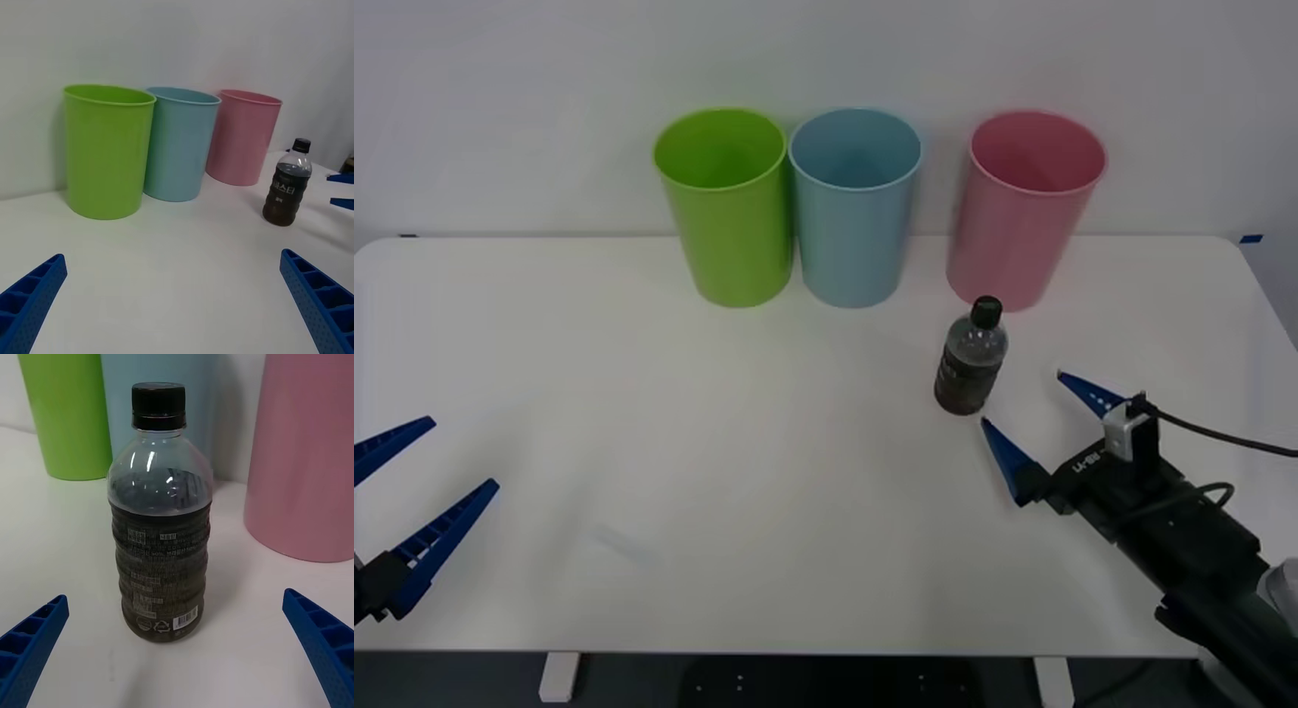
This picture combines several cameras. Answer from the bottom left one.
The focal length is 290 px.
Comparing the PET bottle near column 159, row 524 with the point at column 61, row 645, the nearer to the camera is the PET bottle near column 159, row 524.
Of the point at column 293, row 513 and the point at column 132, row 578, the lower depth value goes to the point at column 132, row 578.
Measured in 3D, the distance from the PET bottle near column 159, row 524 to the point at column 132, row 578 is 5.2 cm.
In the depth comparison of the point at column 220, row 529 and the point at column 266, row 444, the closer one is the point at column 266, row 444.
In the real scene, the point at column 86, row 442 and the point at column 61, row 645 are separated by 32.3 cm, point to point.
